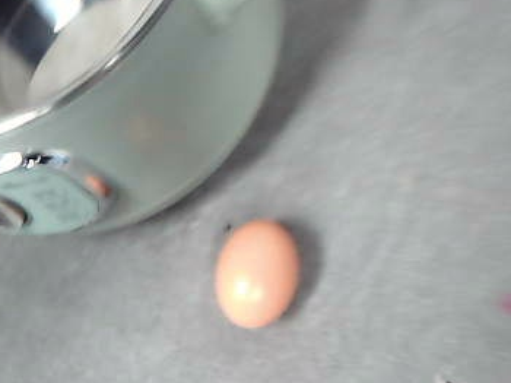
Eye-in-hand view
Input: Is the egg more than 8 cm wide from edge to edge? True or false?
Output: false
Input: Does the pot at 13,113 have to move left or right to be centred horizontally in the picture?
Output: right
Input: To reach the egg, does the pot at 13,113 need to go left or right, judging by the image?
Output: right
